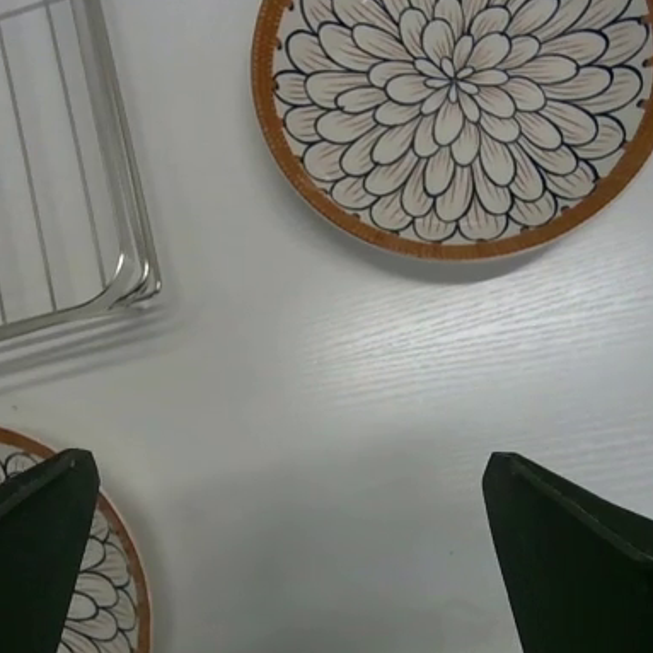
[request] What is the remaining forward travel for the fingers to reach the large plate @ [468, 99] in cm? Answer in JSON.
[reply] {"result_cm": 25.4}
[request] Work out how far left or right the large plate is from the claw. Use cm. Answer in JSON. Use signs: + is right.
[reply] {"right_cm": 9.6}
